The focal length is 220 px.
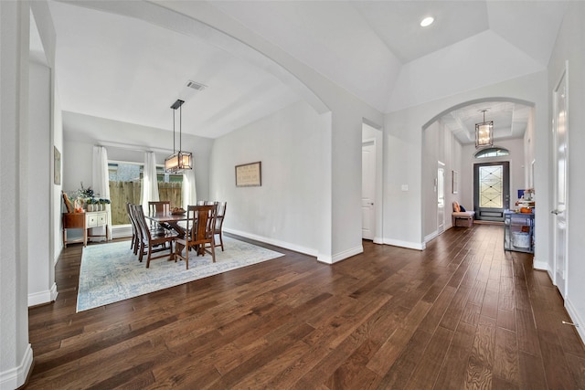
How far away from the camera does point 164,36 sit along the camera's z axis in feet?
8.44

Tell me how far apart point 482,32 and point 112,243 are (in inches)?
300

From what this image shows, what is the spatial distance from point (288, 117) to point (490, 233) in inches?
248

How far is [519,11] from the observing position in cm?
253

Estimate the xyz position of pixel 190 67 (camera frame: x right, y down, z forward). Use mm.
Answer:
(-1451, -1822, 3199)

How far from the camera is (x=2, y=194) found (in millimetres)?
1248

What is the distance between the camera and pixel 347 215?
12.5 feet

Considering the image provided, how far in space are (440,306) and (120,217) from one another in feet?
23.4

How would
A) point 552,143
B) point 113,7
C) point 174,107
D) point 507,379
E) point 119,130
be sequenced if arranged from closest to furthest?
point 507,379 → point 113,7 → point 552,143 → point 174,107 → point 119,130

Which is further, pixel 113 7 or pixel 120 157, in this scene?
pixel 120 157

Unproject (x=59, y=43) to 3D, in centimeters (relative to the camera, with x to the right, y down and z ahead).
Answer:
(-272, -178, 263)

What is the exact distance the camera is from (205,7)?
204 centimetres

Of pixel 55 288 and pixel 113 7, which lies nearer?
pixel 113 7

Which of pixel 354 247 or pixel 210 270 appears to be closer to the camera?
pixel 210 270

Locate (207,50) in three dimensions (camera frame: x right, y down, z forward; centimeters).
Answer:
(-107, -182, 284)

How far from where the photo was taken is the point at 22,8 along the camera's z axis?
54.0 inches

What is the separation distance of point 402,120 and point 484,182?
6.87 metres

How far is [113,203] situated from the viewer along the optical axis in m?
5.91

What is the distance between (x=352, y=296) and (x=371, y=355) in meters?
0.89

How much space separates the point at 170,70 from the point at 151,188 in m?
4.07

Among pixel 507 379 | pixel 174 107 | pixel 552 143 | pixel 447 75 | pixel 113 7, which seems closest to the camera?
pixel 507 379

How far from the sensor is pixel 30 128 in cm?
219

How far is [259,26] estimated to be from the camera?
7.91 feet
